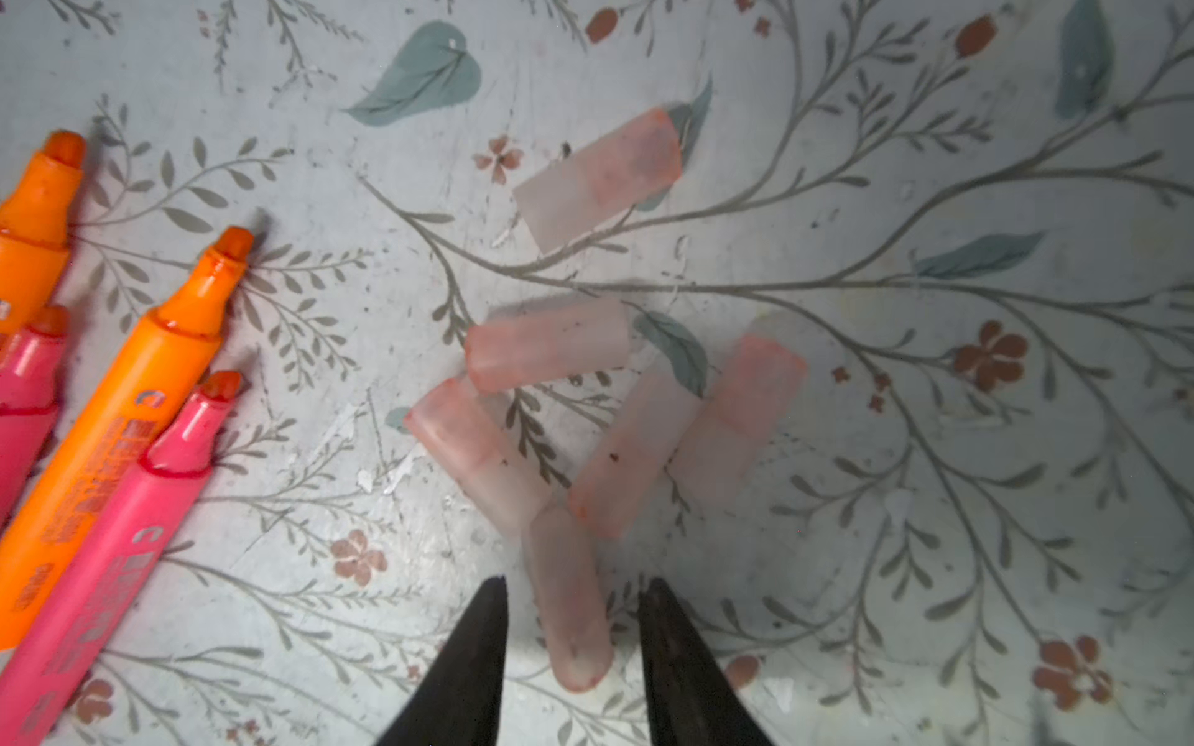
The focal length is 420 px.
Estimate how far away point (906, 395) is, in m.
0.099
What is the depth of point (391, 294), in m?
0.104
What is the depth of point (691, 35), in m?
0.097
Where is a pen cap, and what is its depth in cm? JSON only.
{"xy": [627, 166], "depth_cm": 9.0}
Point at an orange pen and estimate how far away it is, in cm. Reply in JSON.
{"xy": [171, 345], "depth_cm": 9.6}
